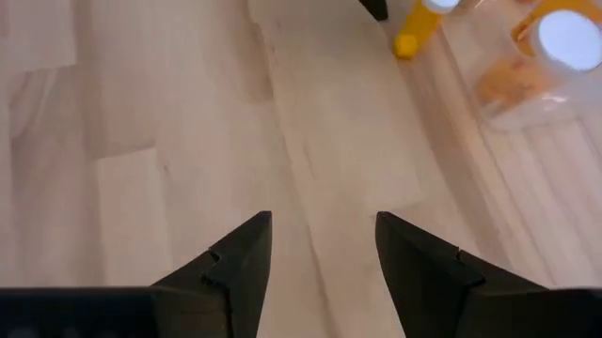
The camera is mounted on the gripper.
After a top-bottom mirror of this image, would the bottle at (x=410, y=33) sit in the right or left half?

right

If the bottle at (x=410, y=33) were slid straight toward the white cap at (x=567, y=34), would it move left or right across the image?

right

If the camera were rotated 180 degrees about its viewing axis, would the white cap at (x=567, y=34) appear to the right of the gripper?

no

